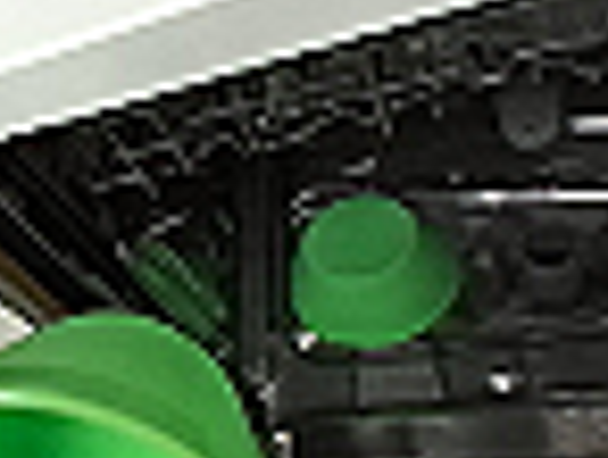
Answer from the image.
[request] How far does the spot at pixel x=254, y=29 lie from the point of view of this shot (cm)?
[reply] around 27.3 centimetres
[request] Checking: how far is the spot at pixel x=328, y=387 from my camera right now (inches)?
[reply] around 36.5 inches
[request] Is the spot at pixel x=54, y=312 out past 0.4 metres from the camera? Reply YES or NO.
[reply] YES
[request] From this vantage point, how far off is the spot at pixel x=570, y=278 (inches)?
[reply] around 37.0 inches
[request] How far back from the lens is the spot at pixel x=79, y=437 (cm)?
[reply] around 17.5 centimetres
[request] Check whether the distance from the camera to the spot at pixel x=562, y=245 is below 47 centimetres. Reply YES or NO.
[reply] NO
